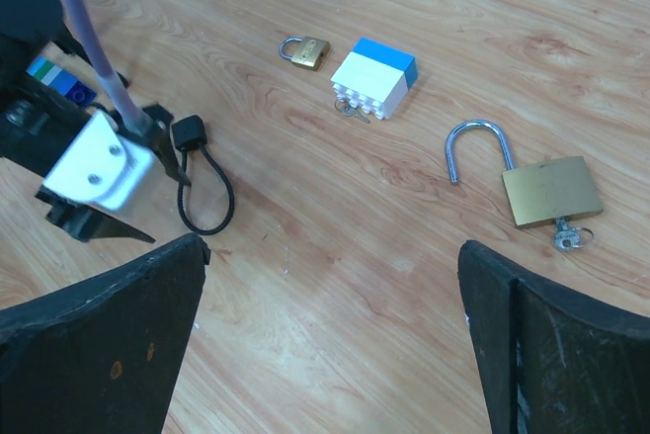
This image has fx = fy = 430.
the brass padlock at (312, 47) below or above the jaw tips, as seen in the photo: above
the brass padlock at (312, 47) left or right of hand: left
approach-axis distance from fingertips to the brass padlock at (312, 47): 13.6in
